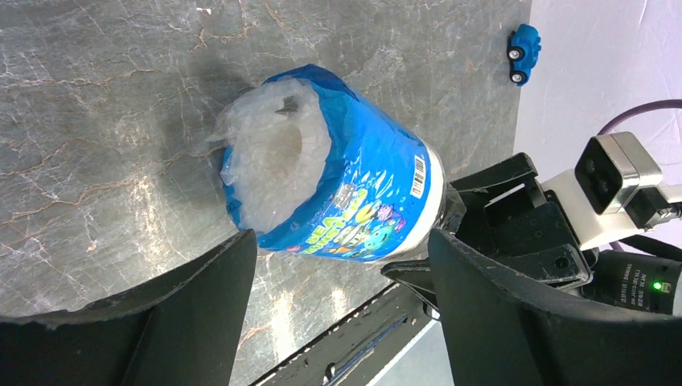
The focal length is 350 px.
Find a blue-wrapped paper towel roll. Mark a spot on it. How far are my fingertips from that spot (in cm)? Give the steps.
Where the fingertips would meet: at (341, 237), depth ≈ 14.9 cm
Blue-wrapped paper towel roll: at (334, 182), depth ≈ 17.2 cm
Forward = object depth - fingertip depth = 17.2 - 14.9 = 2.3 cm
Right of the fingertips ≈ -0.4 cm
Down from the fingertips ≈ -2.4 cm
Distance = √(forward² + right² + down²) = √(2.3² + (-0.4)² + (-2.4)²) = 3.3 cm
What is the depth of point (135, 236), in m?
0.204
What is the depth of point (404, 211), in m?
0.211
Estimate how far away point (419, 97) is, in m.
0.408
